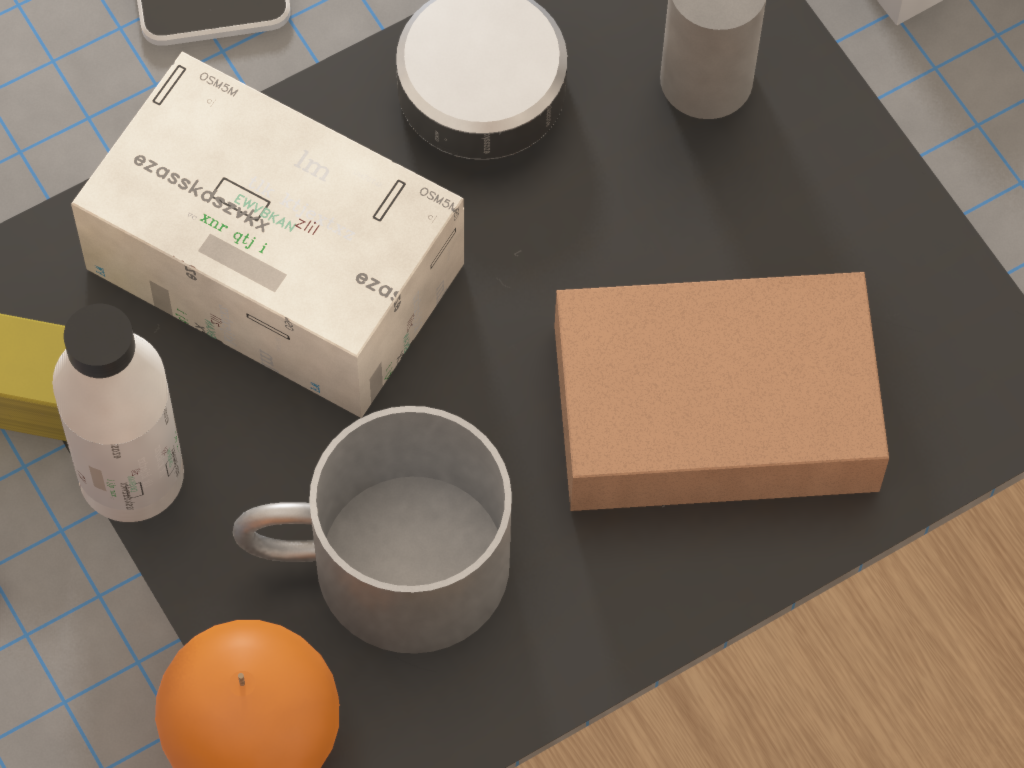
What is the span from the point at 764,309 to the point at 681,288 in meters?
0.041

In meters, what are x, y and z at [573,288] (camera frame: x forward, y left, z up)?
(1.592, -0.030, 0.047)

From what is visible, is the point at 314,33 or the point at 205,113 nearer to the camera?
the point at 205,113

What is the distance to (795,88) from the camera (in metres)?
1.641

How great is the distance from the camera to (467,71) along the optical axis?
160.2 centimetres

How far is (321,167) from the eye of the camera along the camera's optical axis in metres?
1.539

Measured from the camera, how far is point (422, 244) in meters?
1.523

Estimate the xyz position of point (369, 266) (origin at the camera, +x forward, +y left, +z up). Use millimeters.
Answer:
(1517, 67, 55)

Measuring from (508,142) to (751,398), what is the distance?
189mm

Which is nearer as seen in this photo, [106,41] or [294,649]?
[294,649]

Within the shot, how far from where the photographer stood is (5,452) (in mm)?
1552

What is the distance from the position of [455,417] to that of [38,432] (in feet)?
0.702

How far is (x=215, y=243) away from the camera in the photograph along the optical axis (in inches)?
59.90

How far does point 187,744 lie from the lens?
4.679ft

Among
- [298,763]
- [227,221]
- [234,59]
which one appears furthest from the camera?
[234,59]

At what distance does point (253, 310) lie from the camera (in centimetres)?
151.9

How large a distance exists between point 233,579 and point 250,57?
28.4 centimetres
